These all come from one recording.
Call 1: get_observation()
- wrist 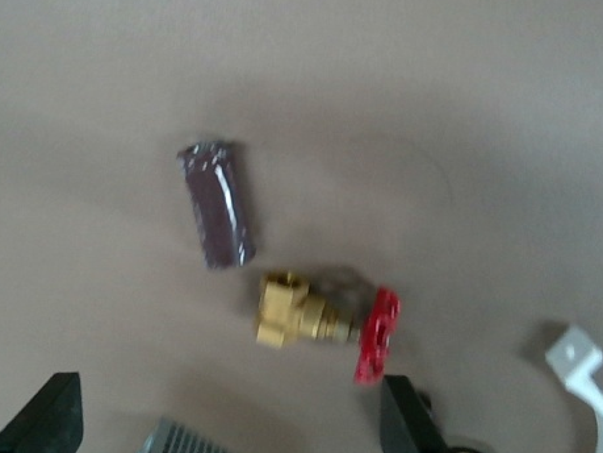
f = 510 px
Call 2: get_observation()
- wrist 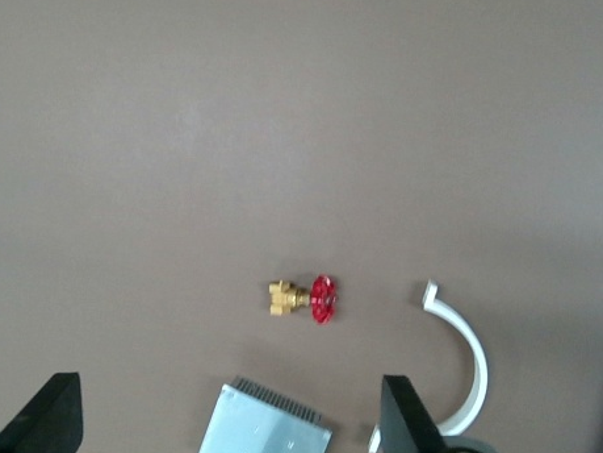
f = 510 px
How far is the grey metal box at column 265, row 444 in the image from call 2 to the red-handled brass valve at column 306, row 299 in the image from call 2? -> Approx. 16.9 centimetres
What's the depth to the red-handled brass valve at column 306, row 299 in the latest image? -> Approx. 56.5 centimetres
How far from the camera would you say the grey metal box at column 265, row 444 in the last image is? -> Approx. 57.2 centimetres
